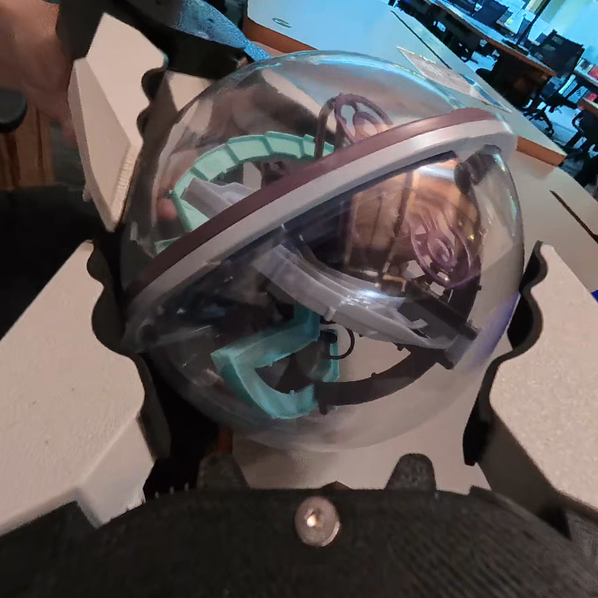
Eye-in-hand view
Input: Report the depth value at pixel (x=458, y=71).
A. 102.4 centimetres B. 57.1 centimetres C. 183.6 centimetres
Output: A.
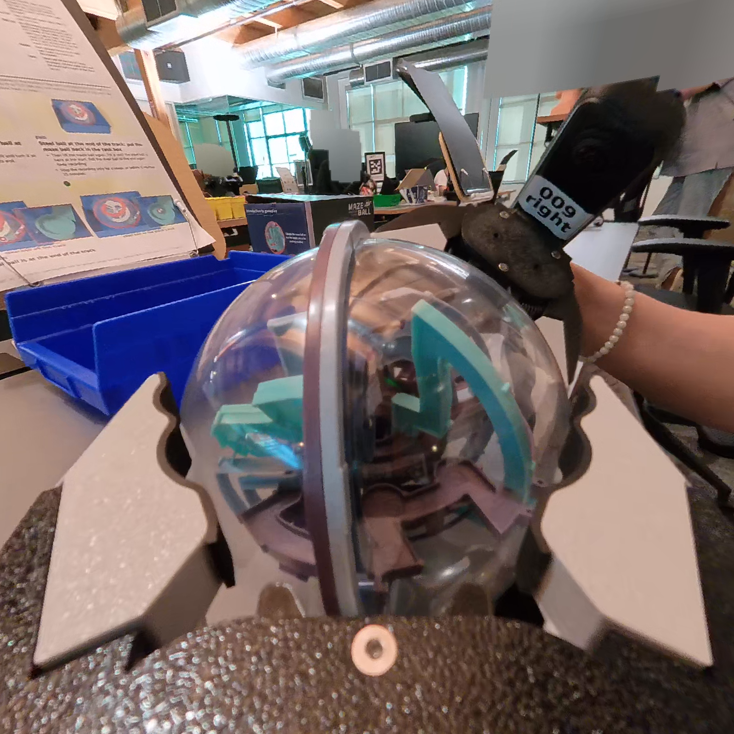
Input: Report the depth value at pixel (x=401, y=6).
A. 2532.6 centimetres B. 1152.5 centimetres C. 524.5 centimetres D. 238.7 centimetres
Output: C.
